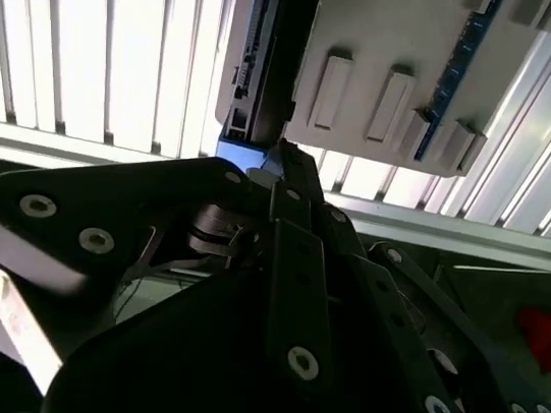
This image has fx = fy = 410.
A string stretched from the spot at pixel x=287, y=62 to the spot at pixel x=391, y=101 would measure 6.8 inches.
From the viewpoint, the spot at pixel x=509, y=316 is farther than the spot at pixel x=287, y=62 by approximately 51.7 inches.
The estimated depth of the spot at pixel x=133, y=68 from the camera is 11.7 inches.
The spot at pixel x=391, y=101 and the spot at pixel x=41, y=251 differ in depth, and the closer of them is the spot at pixel x=41, y=251.
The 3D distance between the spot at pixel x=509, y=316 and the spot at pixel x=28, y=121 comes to 63.3 inches.
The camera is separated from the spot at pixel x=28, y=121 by 12.6 inches.
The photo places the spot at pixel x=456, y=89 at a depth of 10.7 inches.
